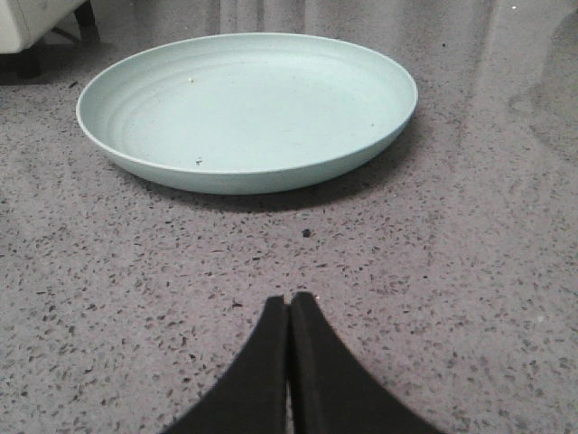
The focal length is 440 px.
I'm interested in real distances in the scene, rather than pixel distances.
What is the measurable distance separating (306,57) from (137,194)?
18.5 cm

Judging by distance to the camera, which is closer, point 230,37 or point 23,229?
point 23,229

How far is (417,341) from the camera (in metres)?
0.160

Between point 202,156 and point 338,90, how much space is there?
4.76 inches

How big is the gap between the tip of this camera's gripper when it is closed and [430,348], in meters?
0.065

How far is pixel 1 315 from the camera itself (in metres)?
0.172

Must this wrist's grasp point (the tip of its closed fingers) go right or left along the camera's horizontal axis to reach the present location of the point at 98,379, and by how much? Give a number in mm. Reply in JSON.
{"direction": "left", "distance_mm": 66}

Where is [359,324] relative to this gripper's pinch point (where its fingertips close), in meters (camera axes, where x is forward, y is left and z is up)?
(0.049, -0.025, -0.012)

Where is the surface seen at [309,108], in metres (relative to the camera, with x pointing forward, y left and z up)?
(0.302, -0.011, 0.068)

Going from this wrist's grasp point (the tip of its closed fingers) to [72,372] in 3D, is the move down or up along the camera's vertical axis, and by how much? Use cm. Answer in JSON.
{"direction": "down", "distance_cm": 2.4}

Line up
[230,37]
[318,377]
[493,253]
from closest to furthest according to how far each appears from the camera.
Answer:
[318,377], [493,253], [230,37]

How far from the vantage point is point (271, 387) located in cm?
7.3

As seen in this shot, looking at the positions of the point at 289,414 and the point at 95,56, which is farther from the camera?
the point at 95,56

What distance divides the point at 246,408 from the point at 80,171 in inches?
8.71

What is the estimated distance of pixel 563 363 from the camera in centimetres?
15.2

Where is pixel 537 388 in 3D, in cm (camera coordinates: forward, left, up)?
(14.5, -8.0, -5.9)

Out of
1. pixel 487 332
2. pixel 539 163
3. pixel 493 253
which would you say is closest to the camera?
pixel 487 332

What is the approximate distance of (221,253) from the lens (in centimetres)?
19.7

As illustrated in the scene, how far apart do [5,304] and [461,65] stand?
356 millimetres

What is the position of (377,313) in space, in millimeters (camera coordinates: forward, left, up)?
(170, -32, -40)

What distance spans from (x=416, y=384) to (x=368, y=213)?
3.51 inches

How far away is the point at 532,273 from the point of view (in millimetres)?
185

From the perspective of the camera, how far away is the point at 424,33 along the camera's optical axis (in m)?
0.443

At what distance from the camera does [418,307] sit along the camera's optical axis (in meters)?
0.172

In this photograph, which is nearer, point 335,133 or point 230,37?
point 335,133

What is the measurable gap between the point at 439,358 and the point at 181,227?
4.95 inches

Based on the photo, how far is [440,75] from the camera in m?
0.354
